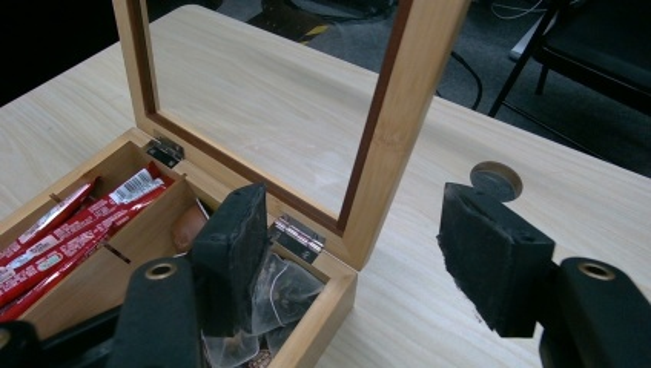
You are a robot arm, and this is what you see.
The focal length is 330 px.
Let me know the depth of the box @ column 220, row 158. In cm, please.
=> 24.3 cm
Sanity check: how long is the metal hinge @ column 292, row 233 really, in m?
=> 0.038 m
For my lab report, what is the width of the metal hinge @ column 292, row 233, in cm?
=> 1.9 cm
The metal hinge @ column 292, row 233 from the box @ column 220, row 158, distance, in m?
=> 0.078 m
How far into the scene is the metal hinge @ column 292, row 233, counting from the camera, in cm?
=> 22.3 cm
